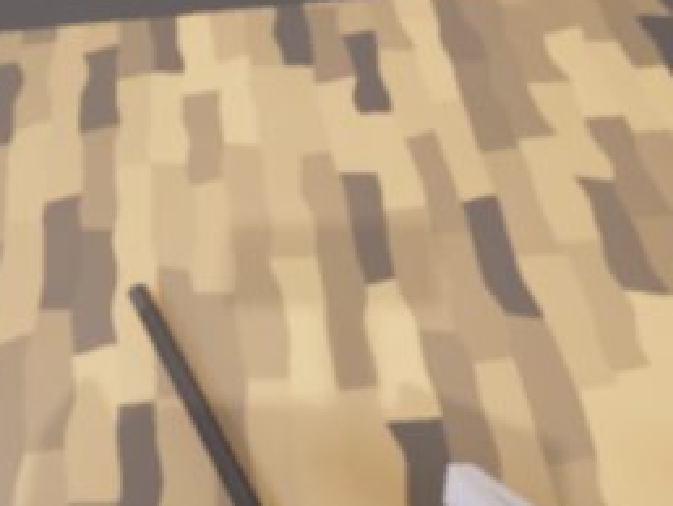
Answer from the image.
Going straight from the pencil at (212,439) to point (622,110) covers 242 millimetres.
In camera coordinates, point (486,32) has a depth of 322 millimetres.
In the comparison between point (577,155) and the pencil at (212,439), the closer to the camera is the pencil at (212,439).
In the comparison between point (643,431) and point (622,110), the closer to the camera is point (643,431).
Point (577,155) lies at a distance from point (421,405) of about 141 millimetres.
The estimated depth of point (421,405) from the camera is 220 millimetres.
